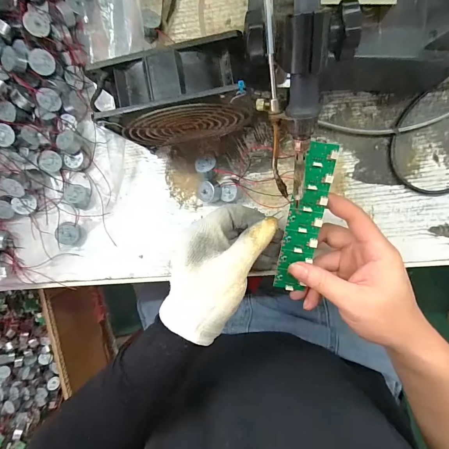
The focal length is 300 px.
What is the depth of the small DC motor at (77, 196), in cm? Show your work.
Opposite edges: (63, 196), (91, 196)
True size ≈ 3.2 cm
Size in the image = 91 - 63 = 28 px
Distance from the camera = focal length · true size / size in the image = 300 · 3.2 / 28 = 34.3 cm
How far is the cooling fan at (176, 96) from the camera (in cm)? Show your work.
Opposite edges: (92, 114), (267, 75)
True size ≈ 16.3 cm
Size in the image = √((267 - 92)² + (114 - 75)²) = 179 px
Distance from the camera = focal length · true size / size in the image = 300 · 16.3 / 179 = 27.3 cm
